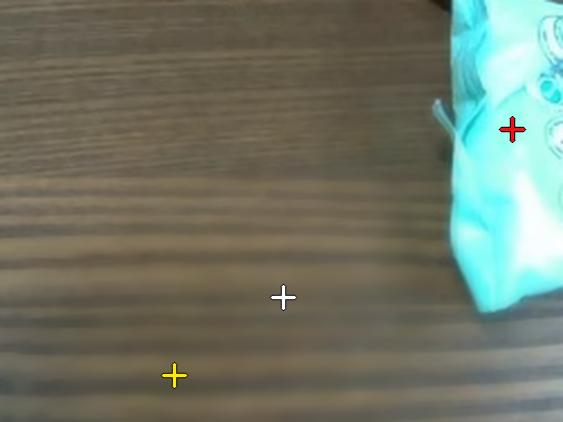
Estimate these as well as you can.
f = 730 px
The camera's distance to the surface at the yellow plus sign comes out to 17 cm.
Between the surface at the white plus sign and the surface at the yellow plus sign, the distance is 3 cm.
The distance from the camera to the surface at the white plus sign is 18 cm.
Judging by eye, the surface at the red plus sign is 19 cm from the camera.
